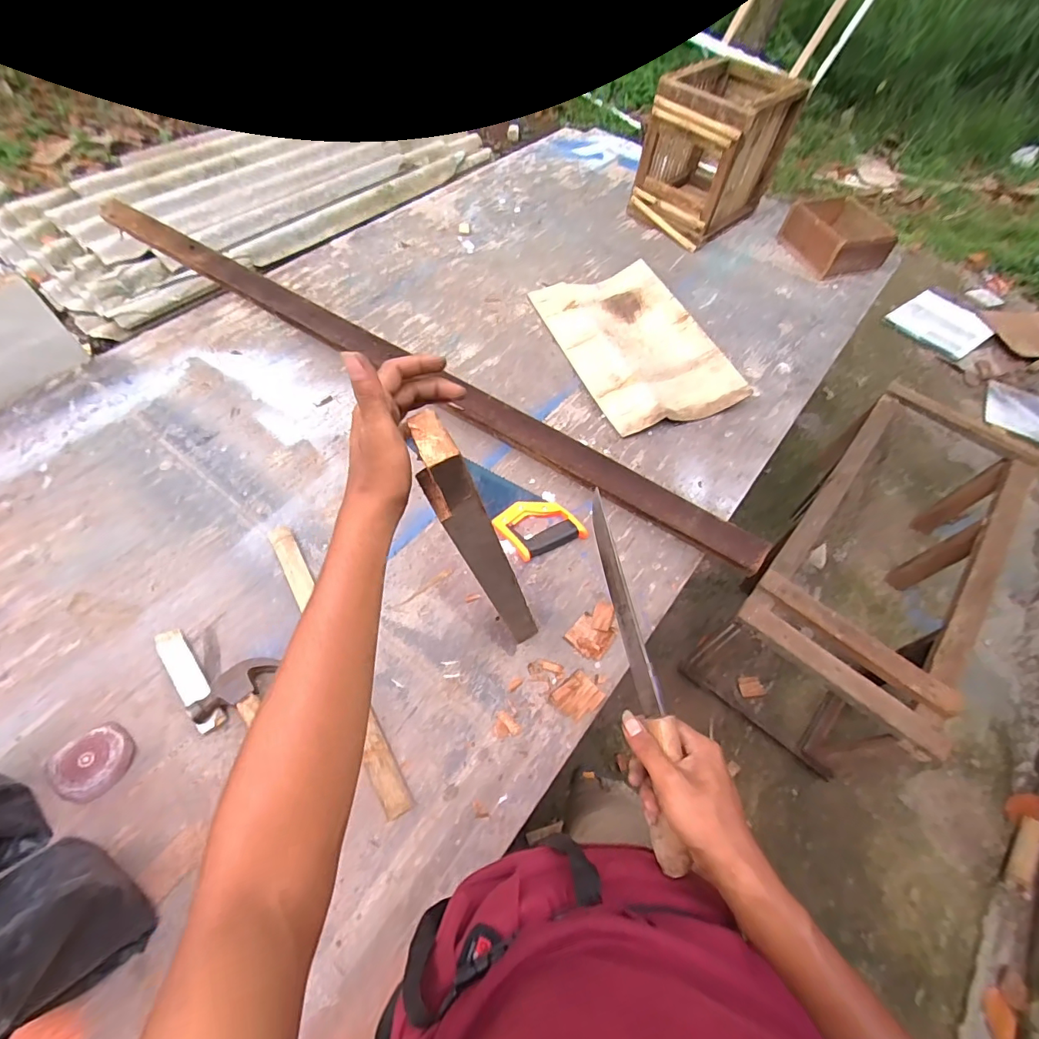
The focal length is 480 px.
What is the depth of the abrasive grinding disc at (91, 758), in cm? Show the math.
Opposite edges: (53, 790), (132, 738)
Real span ≈ 12.1 cm
Span in pixels = √((132 − 53)² + (790 − 738)²) = 95 px
Depth = focal length × real span / span in pixels = 480 × 12.1 / 95 = 61.1 cm
